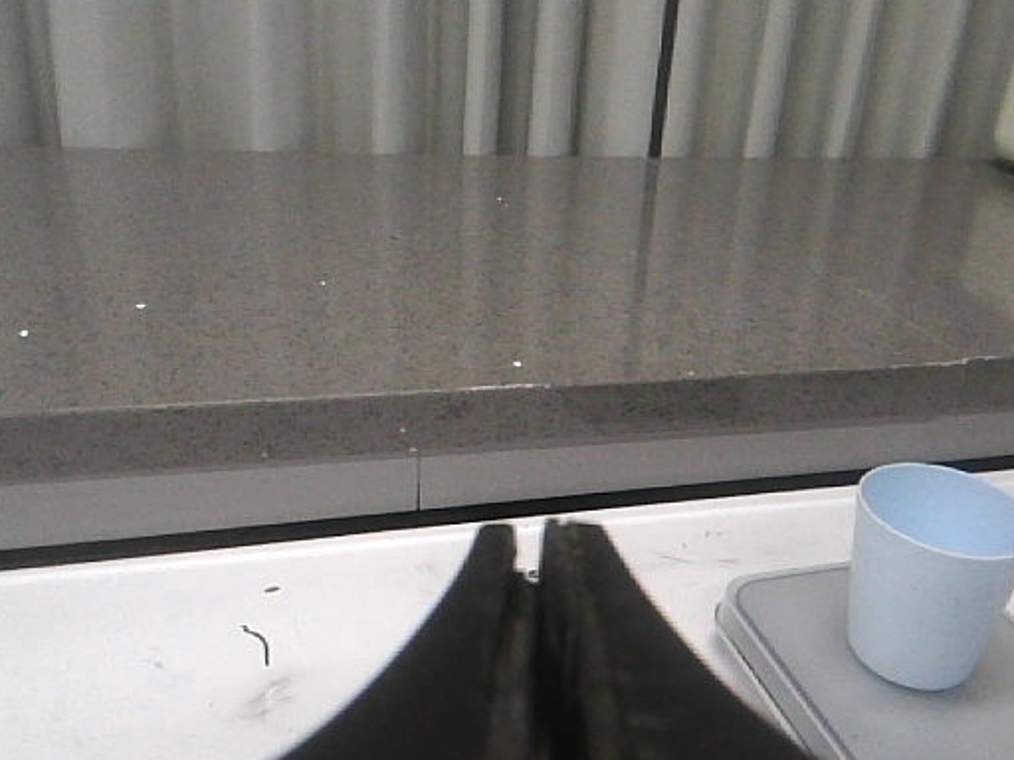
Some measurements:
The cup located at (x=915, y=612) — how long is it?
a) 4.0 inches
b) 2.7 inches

a)

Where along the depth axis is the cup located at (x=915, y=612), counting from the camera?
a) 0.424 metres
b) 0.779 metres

a)

